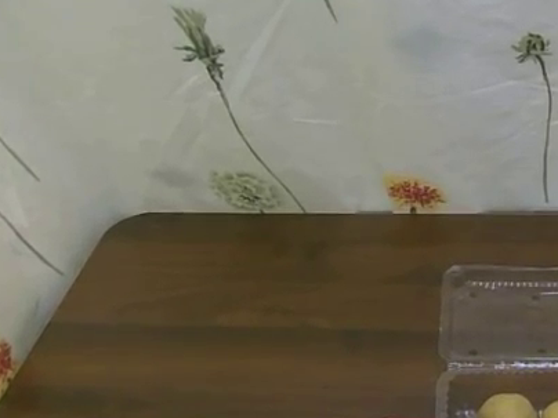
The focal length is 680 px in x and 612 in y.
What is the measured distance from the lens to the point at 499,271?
0.625 metres

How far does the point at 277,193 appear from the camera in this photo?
77.3 cm

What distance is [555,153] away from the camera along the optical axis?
2.166 ft

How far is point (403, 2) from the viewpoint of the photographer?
1.868ft

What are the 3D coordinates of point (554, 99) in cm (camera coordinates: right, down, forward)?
(25.9, -11.7, 61.0)

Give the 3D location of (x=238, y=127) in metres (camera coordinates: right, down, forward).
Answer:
(-0.037, -0.089, 0.700)

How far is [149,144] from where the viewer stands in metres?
0.746

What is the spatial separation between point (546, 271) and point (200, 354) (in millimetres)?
334

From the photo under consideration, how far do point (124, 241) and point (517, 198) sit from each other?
44.5 centimetres

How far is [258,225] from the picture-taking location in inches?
31.80

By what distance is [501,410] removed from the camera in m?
0.509

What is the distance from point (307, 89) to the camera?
0.657 meters

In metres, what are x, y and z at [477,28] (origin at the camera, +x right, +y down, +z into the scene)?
(0.171, -0.176, 0.573)

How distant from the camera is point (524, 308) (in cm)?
61.4
